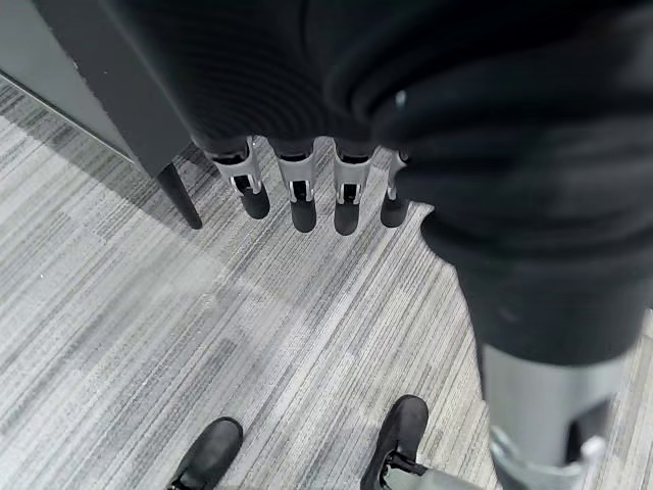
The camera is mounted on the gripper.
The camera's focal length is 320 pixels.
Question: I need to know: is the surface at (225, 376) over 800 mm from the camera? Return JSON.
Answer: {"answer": false}

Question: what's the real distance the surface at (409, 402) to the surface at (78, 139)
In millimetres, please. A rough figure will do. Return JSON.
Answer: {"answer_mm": 835}

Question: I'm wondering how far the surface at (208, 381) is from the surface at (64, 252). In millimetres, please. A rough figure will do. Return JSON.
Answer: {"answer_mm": 360}

